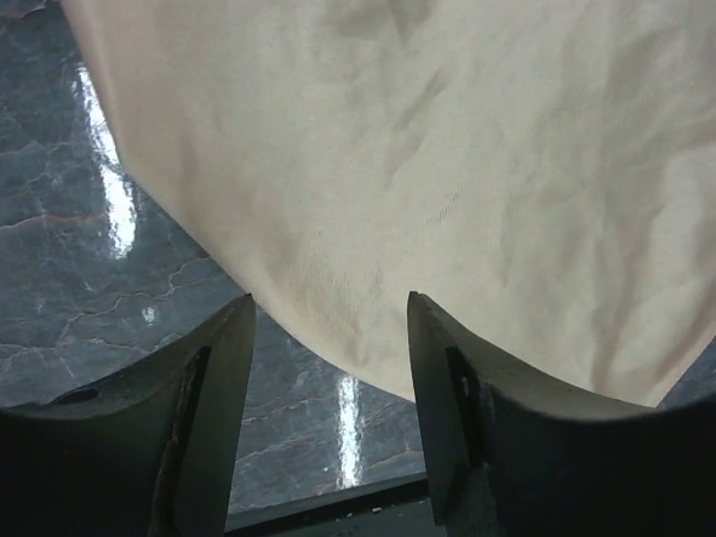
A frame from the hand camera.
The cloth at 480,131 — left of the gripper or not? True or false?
false

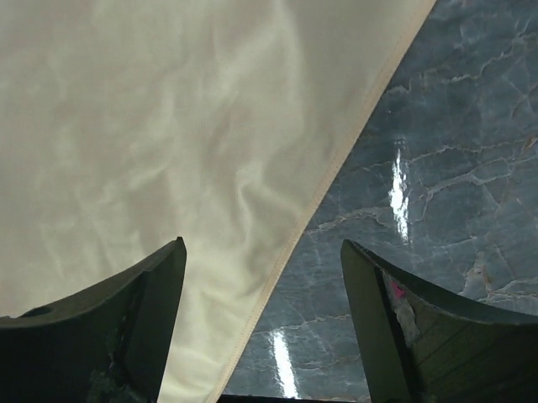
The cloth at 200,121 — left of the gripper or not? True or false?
true

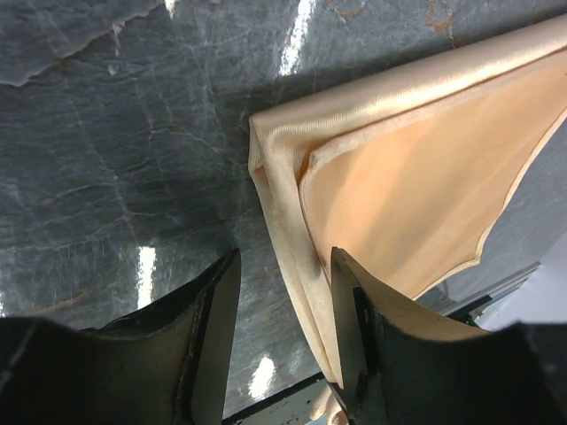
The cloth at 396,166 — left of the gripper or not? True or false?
false

